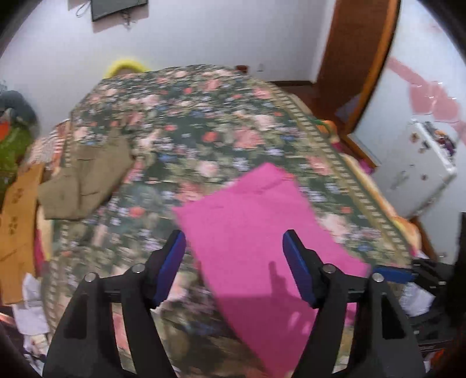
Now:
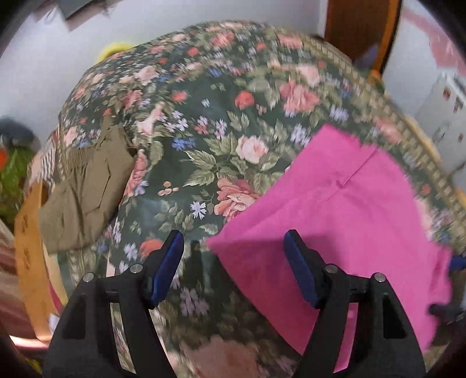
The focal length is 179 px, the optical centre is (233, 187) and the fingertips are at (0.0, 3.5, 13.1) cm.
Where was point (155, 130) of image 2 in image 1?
[151, 147]
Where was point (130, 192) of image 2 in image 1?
[126, 181]
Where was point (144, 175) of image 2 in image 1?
[139, 171]
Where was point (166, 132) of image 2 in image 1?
[157, 149]
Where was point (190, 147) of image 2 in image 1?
[170, 161]
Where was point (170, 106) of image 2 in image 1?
[163, 133]
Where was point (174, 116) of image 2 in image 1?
[164, 140]
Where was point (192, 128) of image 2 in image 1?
[174, 150]
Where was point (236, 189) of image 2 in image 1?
[193, 189]
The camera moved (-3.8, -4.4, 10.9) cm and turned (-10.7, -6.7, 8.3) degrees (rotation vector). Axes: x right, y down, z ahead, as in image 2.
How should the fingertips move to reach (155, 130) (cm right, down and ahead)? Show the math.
In image 1: (151, 147)
Lens distortion: too large to triangulate
Estimated depth: about 17.6 cm
Right of the camera: about -8.5 cm
Down from the camera: about -6.2 cm
Offset = (right, down, depth) - fingertips = (-8.5, -6.2, 17.6) - (0.0, 3.5, 13.1) = (-8.5, -9.7, 4.5) cm
Would closing now pinch that exact spot? no
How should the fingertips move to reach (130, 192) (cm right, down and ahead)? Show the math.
In image 1: (126, 181)
Lens distortion: large, but it mostly cancels out here
With the camera's turn undone = (126, 181) rotated by (10.7, 6.7, -8.3) degrees = (149, 162)
Parallax in y = 162 - 192 = -30 px
Pixels from centre = 162 - 187 = -25 px
Depth = (focal length * move down - pixels from centre * move ahead) / parallax = (179 * (-4.4) - (-25) * 10.9) / (-30) = (-787.6 - (-272.5)) / (-30) = -515.1 / (-30) = 17.2 cm
Right of the camera: about -11.2 cm
Down from the camera: about 0.5 cm
Offset = (right, down, depth) - fingertips = (-11.2, 0.5, 17.2) - (0.0, 3.5, 13.1) = (-11.2, -3.0, 4.1) cm
Would closing now pinch that exact spot? no
